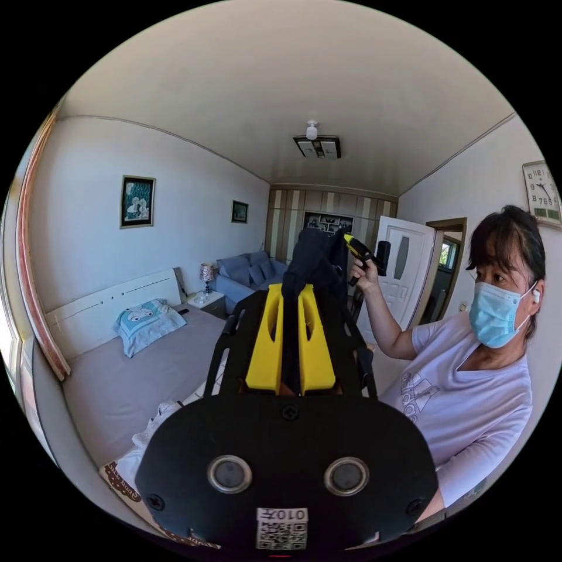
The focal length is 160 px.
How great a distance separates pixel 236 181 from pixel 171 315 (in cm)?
358.4

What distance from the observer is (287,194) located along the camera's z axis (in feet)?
17.355

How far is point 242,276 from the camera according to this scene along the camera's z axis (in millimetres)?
3956

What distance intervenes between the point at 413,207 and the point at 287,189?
160.13 inches

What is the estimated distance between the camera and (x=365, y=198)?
449.9 cm

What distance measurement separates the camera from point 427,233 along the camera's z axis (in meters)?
2.206

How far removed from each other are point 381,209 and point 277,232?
3639 millimetres

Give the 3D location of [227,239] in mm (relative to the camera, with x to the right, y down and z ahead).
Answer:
(-1415, -1174, 3887)

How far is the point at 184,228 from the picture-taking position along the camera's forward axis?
2.651 metres

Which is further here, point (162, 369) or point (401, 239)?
point (401, 239)

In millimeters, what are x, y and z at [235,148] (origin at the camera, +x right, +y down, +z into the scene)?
(-1030, -2939, 2684)

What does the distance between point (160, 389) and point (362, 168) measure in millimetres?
5069

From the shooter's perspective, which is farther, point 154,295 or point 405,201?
point 405,201

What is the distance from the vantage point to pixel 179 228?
8.381 feet

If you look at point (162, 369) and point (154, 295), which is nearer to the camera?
point (162, 369)

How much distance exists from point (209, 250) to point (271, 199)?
132.22 inches

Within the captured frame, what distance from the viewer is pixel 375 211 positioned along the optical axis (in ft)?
14.713

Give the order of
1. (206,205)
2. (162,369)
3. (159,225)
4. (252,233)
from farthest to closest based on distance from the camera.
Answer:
(252,233)
(206,205)
(159,225)
(162,369)

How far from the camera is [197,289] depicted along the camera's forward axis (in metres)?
3.201

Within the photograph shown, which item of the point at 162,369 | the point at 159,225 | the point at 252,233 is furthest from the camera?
the point at 252,233

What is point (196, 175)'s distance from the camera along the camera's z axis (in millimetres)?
2557

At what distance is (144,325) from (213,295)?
1.687m

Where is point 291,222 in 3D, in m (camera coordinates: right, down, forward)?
(0.283, -2.201, 5.477)
